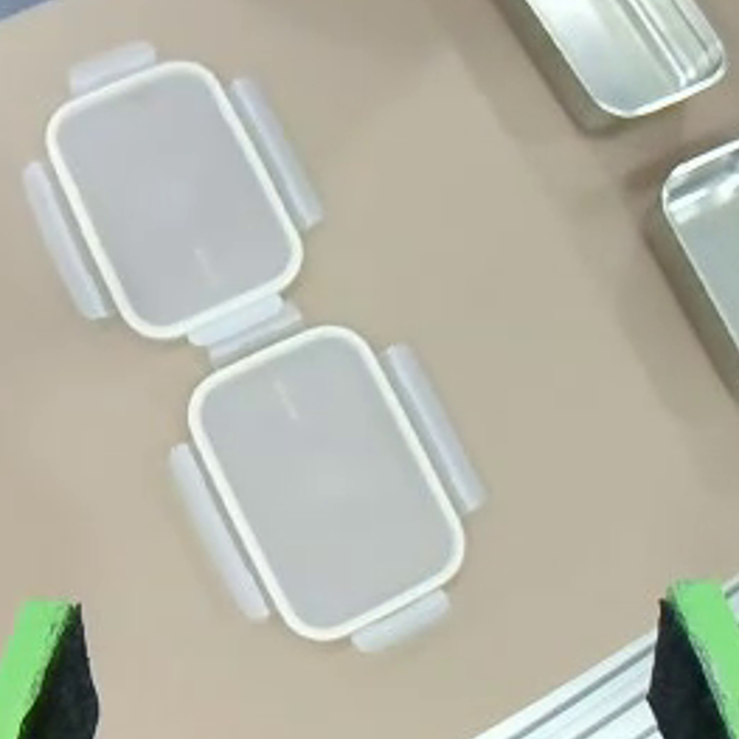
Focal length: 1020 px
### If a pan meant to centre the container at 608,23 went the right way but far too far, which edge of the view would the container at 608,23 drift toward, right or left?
Left

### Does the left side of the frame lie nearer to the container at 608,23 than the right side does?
No

